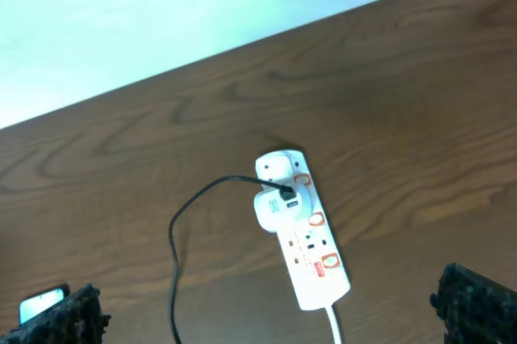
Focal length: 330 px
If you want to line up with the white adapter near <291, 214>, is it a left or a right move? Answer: right
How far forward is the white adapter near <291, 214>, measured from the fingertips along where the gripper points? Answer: about 27.8 cm
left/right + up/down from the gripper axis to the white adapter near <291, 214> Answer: right by 3.9 cm, down by 12.9 cm
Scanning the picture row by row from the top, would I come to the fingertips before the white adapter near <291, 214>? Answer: no
